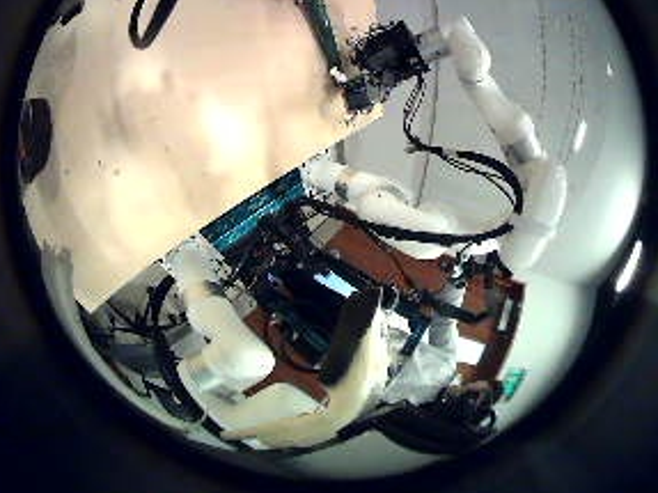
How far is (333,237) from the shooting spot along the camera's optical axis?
6.205ft

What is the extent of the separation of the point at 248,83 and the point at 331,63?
0.765 feet

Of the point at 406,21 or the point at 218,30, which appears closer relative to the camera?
the point at 218,30

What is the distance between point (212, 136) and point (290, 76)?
0.212 meters

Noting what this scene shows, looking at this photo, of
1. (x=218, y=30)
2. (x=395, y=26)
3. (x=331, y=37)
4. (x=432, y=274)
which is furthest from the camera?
(x=432, y=274)

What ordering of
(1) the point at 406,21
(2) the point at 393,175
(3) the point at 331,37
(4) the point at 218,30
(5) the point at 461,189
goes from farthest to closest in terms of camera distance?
(2) the point at 393,175 > (5) the point at 461,189 > (1) the point at 406,21 > (3) the point at 331,37 > (4) the point at 218,30

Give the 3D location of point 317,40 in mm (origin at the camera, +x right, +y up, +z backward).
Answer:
(-33, 457, -202)

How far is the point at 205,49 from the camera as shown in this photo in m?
0.109

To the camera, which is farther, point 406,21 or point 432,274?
point 432,274

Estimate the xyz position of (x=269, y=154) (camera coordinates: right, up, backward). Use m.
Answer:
(-0.137, 0.191, -0.336)

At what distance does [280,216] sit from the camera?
1.774 feet

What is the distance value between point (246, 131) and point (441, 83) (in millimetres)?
1048

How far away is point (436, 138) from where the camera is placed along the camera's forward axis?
83.1 centimetres

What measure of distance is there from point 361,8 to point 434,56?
362mm

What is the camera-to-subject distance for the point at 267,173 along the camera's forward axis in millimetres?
362

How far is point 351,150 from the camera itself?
137.7 centimetres

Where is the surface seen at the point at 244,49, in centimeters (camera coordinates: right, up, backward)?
(-16.4, 31.6, -14.5)

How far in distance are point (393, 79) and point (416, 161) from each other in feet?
3.143

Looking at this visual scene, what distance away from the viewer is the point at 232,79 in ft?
0.582

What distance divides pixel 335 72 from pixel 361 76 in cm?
6.8

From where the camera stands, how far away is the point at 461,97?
0.535m

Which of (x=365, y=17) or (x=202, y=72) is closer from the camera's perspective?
(x=202, y=72)

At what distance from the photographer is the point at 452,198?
1096mm
